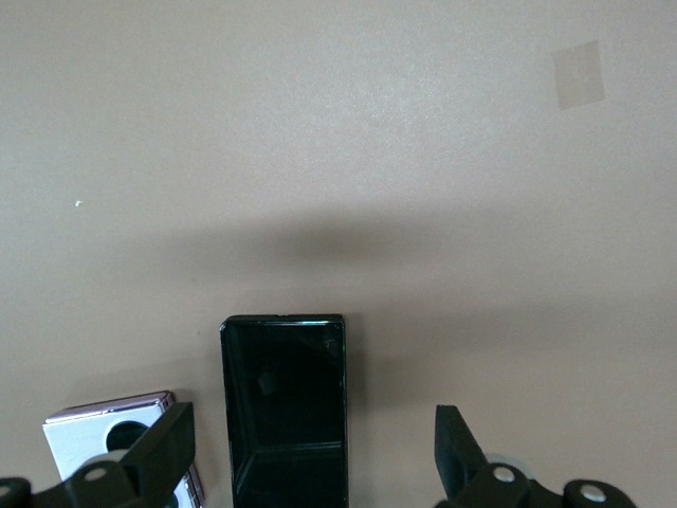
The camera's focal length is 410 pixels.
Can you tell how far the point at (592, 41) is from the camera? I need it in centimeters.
20.8 cm
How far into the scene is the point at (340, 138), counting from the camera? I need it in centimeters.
21.9 cm
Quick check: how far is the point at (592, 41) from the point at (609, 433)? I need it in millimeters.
225 mm
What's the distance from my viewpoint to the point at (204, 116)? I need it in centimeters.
21.8 cm
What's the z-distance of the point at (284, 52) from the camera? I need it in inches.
8.3 in
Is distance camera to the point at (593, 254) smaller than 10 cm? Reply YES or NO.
NO
